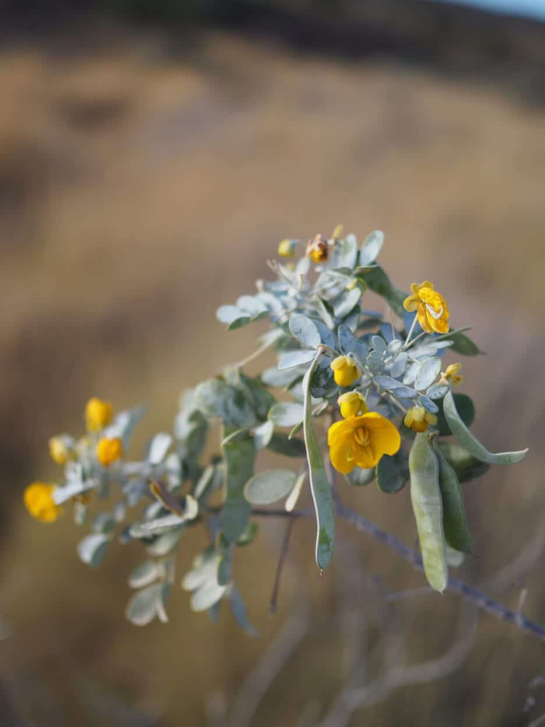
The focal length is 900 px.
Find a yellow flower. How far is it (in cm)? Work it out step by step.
Position in the image: (361, 441)
Edge pixels: (329, 452), (397, 430)
Size in pixels = √((397 - 329)² + (452 - 430)²) = 71 px
Actual size ≈ 2.6 cm
Distance = focal length × actual size / size in pixels = 900 × 2.6 / 71 = 33.0 cm
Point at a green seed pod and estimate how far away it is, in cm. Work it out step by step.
Position in the image: (428, 510)
Edge pixels: (419, 433), (439, 592)
Size in pixels = √((439 - 419)² + (592 - 433)²) = 160 px
Actual size ≈ 5.9 cm
Distance = focal length × actual size / size in pixels = 900 × 5.9 / 160 = 33.2 cm
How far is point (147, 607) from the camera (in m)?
0.468
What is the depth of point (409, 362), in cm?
36.8
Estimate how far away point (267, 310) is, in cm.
39.7
